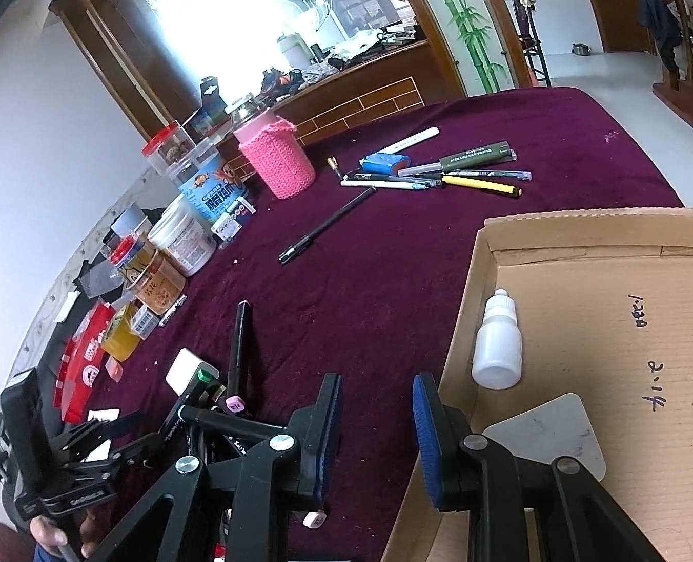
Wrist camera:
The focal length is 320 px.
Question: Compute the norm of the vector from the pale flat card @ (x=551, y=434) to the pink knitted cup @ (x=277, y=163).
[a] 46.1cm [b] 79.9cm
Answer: a

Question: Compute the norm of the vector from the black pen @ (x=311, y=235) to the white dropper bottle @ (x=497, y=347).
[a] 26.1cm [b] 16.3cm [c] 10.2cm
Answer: a

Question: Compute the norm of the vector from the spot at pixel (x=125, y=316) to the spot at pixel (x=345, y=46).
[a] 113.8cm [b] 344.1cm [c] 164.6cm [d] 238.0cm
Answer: a

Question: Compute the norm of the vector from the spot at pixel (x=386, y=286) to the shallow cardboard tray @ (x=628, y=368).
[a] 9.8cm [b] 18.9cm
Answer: b

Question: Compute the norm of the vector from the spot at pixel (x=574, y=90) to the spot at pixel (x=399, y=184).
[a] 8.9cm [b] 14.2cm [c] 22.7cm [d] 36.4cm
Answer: d

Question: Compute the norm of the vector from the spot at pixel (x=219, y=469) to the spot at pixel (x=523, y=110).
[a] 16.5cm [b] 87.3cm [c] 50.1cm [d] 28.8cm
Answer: c

